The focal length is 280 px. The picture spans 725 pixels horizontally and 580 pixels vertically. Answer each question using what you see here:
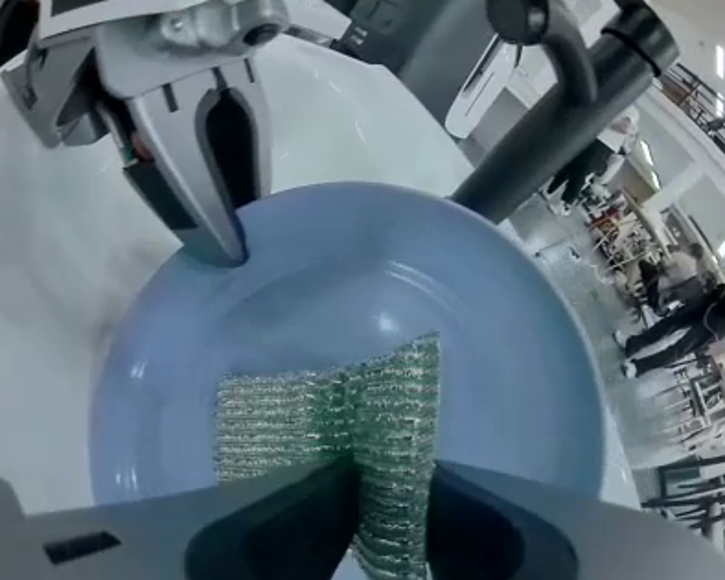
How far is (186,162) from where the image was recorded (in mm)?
103

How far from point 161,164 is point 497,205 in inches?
7.01

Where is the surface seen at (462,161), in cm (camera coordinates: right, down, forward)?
(10.0, -13.5, 26.5)

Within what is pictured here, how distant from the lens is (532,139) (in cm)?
13.3

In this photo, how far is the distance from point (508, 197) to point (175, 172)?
17.6 cm

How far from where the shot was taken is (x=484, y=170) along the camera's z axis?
0.524 feet

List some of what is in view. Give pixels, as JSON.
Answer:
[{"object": "scrubber", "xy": [330, 411]}]

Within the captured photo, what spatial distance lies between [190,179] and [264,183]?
0.195 feet

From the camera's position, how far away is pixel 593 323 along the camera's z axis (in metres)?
1.573

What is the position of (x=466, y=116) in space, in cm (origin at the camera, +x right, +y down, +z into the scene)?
(46.7, -82.5, 115.6)

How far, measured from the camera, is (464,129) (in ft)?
4.011

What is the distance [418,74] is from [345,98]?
88.6 centimetres

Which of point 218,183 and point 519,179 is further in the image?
point 519,179

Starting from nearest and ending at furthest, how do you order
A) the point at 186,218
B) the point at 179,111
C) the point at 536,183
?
the point at 179,111 → the point at 186,218 → the point at 536,183

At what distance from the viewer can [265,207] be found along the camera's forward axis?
5.68 inches

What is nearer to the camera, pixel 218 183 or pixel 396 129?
pixel 218 183

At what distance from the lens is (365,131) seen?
25.6 cm

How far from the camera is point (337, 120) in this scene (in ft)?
0.836
